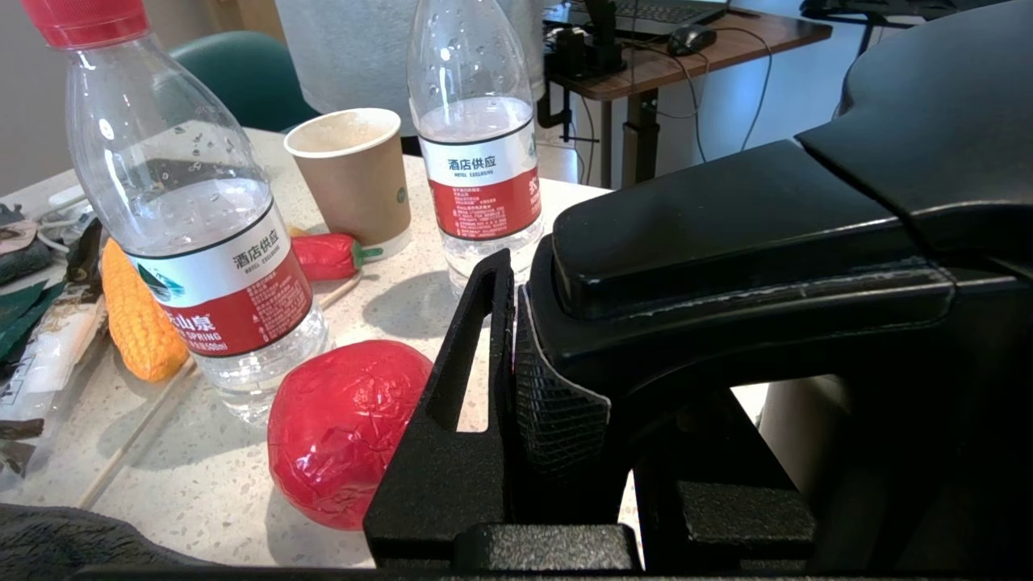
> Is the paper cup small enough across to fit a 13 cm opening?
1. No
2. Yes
2
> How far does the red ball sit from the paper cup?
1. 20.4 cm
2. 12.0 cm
1
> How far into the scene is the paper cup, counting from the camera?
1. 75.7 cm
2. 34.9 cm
2
